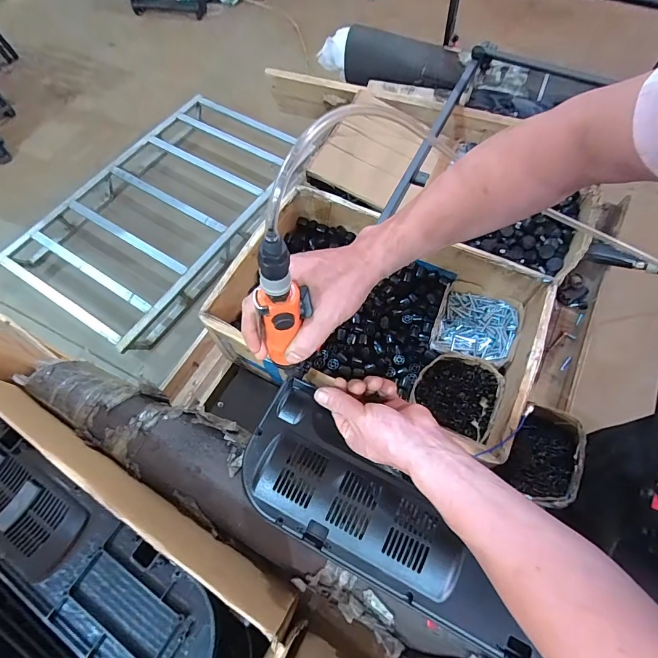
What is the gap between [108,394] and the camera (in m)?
0.573

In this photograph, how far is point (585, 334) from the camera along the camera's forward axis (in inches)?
32.03

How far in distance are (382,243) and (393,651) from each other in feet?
1.466

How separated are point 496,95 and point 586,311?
532 mm

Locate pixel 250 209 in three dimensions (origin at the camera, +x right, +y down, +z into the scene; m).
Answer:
(-0.345, -0.524, 1.682)

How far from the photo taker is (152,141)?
1958 millimetres

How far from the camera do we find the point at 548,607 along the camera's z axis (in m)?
0.305

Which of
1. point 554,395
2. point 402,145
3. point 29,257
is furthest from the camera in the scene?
point 29,257

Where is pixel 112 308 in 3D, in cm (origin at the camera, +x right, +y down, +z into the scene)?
(-91.9, -8.5, 162.6)

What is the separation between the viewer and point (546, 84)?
816 millimetres

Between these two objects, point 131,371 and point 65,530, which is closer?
point 65,530

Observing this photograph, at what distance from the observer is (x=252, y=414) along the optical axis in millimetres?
768

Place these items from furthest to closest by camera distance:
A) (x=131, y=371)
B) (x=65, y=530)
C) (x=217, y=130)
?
(x=217, y=130)
(x=131, y=371)
(x=65, y=530)

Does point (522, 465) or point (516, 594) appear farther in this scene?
point (522, 465)

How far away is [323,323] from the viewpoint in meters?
0.365

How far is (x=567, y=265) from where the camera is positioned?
28.19 inches

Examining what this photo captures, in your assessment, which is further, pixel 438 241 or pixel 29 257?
pixel 29 257

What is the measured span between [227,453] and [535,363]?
0.471 metres

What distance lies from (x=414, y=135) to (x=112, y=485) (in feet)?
2.897

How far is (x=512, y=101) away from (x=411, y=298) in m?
0.511

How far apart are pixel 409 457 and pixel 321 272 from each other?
0.688 feet

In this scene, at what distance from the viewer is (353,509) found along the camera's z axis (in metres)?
0.443

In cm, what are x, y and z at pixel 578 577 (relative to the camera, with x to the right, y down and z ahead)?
(20.1, 20.0, 30.9)
